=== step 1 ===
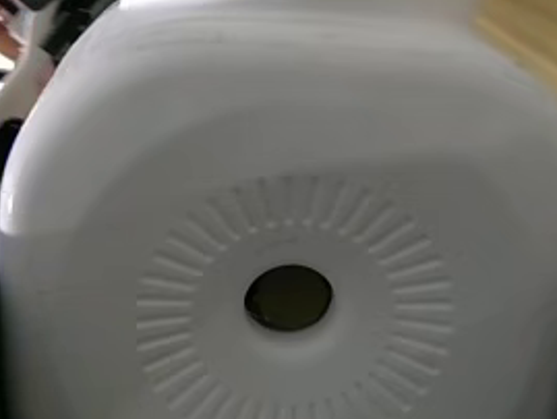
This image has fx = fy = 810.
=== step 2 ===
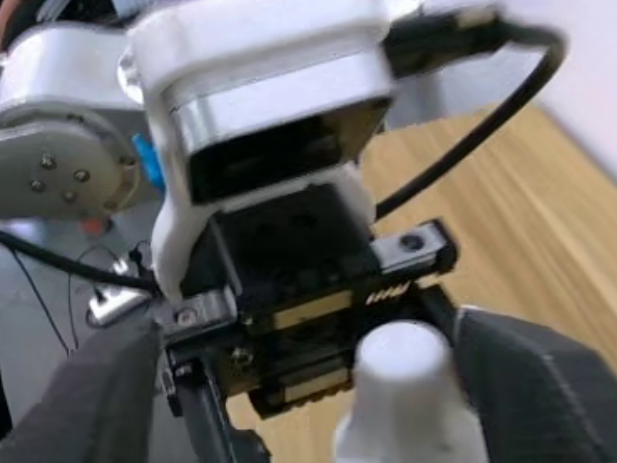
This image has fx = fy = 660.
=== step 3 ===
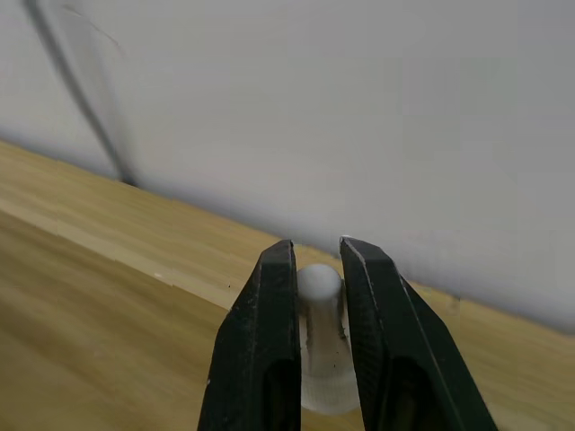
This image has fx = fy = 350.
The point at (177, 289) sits 185 millimetres from the camera.
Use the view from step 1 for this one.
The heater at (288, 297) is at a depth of 80 millimetres.
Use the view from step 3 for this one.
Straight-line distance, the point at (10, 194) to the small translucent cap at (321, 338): 262 millimetres.
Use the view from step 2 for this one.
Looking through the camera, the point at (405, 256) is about 156 millimetres away.
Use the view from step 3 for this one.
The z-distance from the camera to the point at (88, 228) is 220 millimetres.
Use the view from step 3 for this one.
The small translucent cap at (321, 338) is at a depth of 92 millimetres.
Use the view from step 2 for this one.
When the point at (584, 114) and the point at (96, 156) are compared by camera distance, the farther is the point at (584, 114).
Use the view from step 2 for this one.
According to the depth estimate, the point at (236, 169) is 131 millimetres from the camera.
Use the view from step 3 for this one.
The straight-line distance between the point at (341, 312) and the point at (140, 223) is 170 millimetres.
